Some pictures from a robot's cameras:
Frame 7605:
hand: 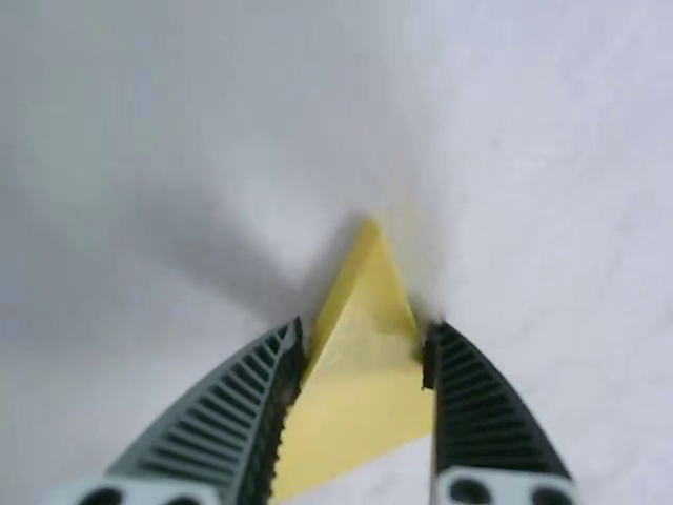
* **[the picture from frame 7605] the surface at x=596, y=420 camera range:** 14.1 centimetres
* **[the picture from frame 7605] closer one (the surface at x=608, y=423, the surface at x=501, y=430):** the surface at x=501, y=430
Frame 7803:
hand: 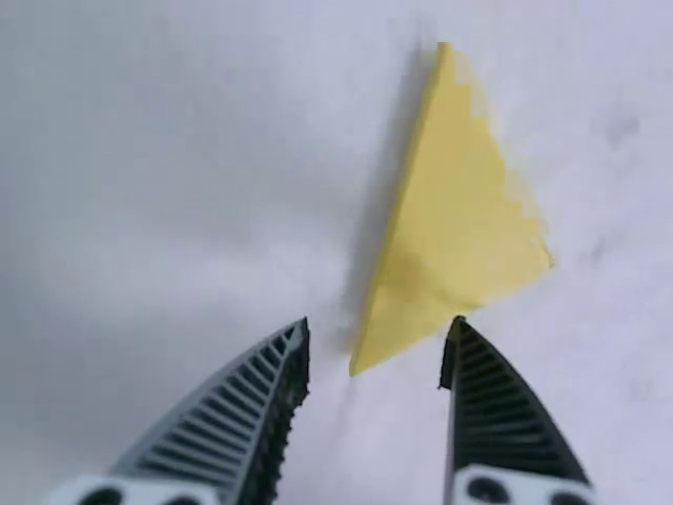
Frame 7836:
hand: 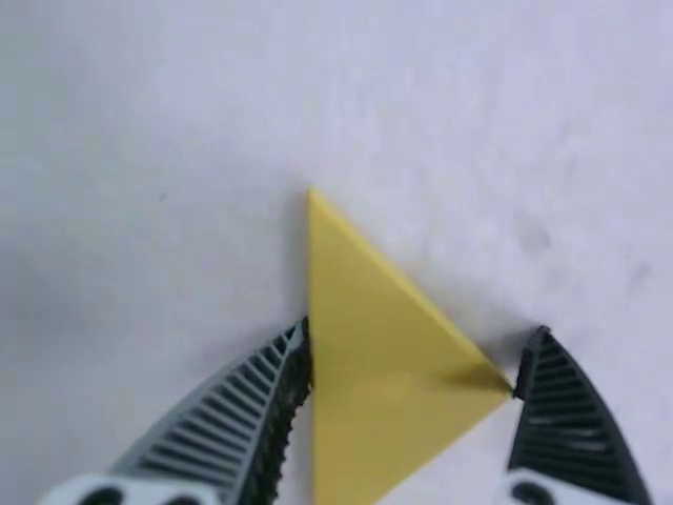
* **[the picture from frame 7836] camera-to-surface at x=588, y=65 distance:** 9.9 centimetres
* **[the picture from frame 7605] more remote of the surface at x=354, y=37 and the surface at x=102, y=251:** the surface at x=102, y=251
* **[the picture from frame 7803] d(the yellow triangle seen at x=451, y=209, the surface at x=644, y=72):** 6.2 centimetres
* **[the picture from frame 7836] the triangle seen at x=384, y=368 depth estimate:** 11.9 centimetres
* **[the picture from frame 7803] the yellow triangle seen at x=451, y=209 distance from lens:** 14.3 centimetres
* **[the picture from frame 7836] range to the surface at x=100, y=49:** 10.7 centimetres
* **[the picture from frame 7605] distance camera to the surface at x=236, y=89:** 9.1 centimetres
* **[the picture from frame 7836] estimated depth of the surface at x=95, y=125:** 11.2 centimetres
